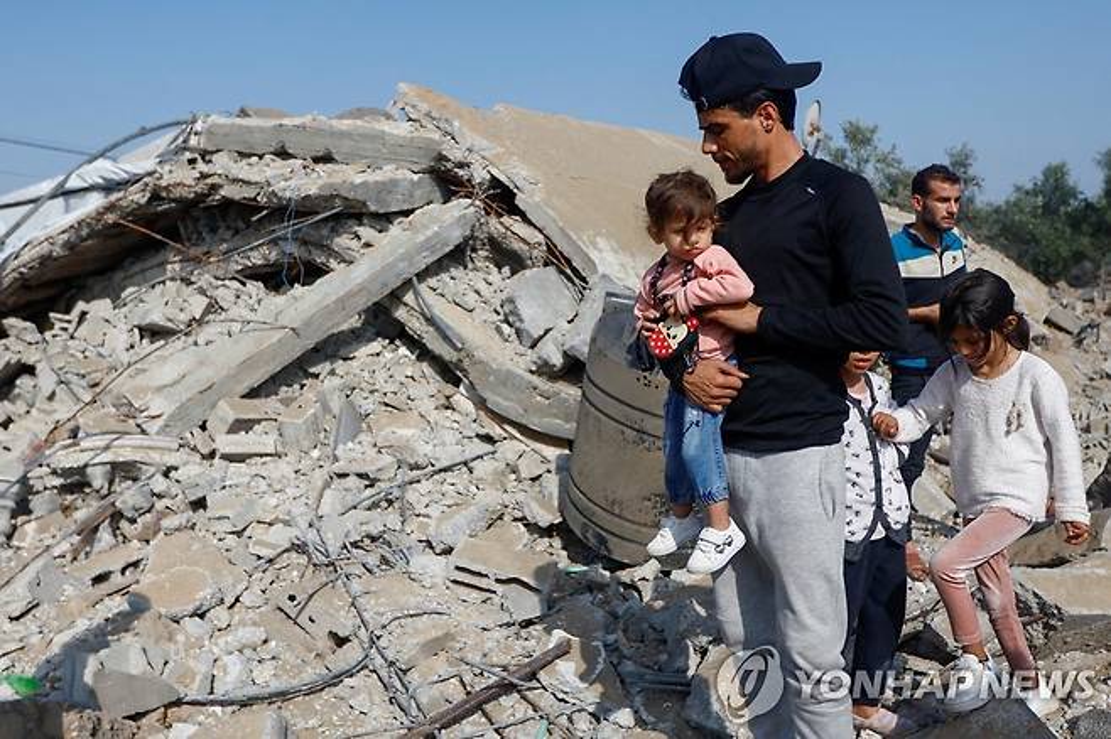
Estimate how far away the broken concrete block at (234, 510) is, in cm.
497.7
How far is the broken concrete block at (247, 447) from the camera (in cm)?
535.2
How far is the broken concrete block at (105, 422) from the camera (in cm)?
535.5
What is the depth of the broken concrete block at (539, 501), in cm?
516.0
